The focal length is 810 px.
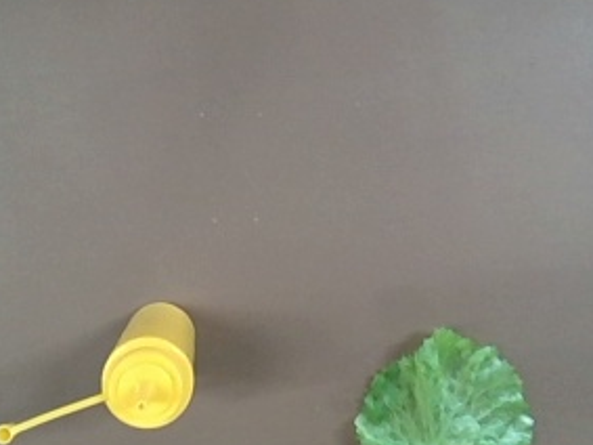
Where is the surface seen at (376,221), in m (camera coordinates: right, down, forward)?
(0.056, -0.001, 0.577)

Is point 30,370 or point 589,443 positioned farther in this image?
point 589,443

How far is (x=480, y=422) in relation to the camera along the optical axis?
0.576 meters

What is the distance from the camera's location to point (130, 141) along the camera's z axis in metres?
0.558

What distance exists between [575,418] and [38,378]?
1.249 ft

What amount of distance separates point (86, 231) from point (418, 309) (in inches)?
9.38

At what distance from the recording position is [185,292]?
0.566 m

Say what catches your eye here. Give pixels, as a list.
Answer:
- lettuce (438,443)

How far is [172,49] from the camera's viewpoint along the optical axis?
1.830 ft

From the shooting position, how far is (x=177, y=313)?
1.786 ft

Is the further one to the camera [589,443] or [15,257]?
[589,443]

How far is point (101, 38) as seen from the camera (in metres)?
0.553

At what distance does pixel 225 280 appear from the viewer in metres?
0.568

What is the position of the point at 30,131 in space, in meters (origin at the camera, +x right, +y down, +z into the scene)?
(-0.184, -0.063, 0.550)

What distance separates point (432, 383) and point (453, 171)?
14.8 centimetres

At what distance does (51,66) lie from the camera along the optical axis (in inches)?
21.66

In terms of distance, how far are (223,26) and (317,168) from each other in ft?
0.393
